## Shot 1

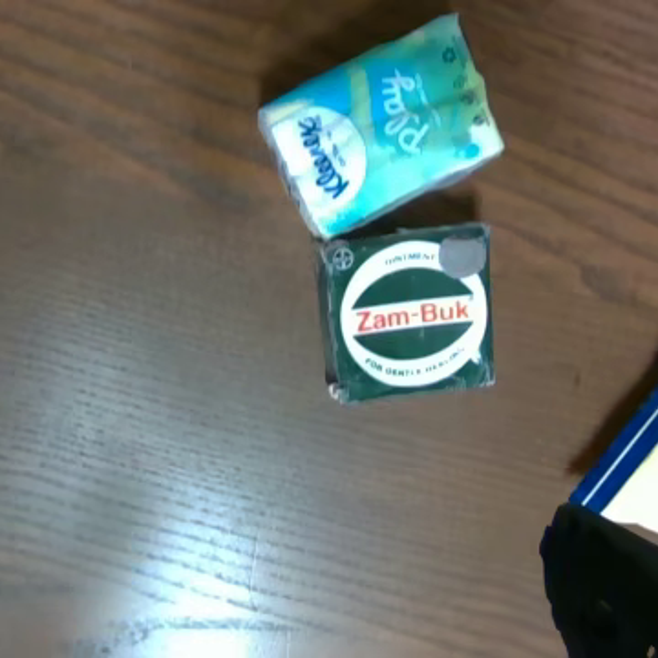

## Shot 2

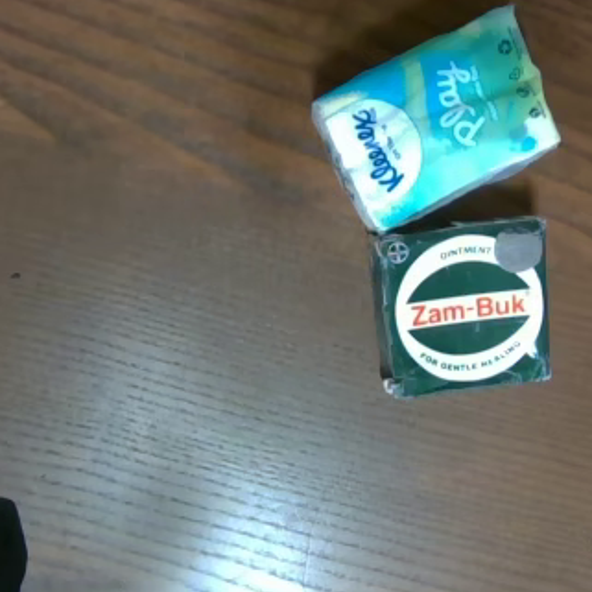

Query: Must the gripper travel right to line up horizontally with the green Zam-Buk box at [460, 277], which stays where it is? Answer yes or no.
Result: Yes
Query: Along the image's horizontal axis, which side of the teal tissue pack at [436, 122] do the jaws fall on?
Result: left
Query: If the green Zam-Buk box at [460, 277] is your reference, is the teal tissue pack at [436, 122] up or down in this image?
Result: up
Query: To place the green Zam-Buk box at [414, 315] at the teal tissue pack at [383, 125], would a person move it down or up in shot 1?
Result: up
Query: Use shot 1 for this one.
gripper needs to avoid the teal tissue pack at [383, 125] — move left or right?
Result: left
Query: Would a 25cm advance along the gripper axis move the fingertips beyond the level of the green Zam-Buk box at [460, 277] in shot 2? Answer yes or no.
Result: Yes
